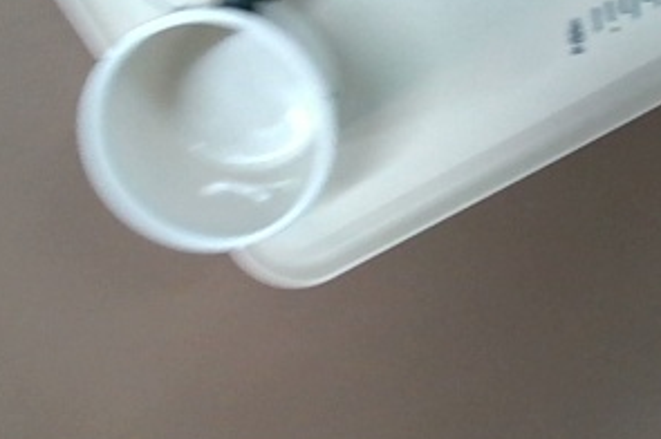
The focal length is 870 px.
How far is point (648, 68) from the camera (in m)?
0.406
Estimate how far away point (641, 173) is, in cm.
42.2
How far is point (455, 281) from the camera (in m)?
0.440
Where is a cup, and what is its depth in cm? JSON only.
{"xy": [209, 110], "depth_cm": 41.4}
